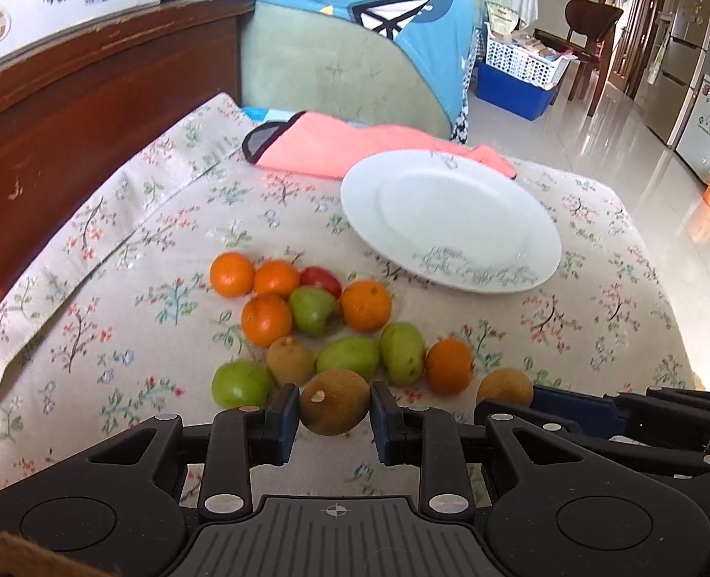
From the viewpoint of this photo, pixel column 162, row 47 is 0.30 m away.
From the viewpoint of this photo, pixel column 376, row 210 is 0.32 m away.
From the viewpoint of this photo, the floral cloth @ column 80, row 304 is 0.23 m away.
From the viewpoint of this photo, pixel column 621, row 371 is 0.24 m away.
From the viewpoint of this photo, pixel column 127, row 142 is 0.31 m away.
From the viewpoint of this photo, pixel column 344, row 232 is 0.31 m away.
